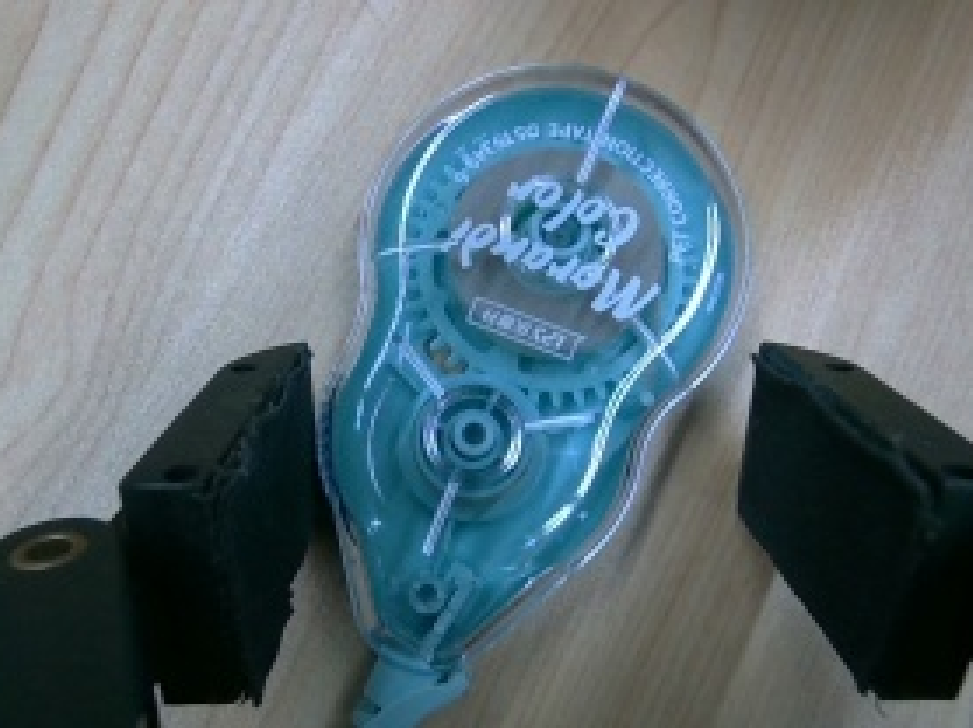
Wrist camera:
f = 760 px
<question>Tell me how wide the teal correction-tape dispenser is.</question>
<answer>3.9 centimetres</answer>
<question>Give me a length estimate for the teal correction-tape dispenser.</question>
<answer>7.2 centimetres</answer>
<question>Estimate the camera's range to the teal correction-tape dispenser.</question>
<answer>9.2 centimetres</answer>
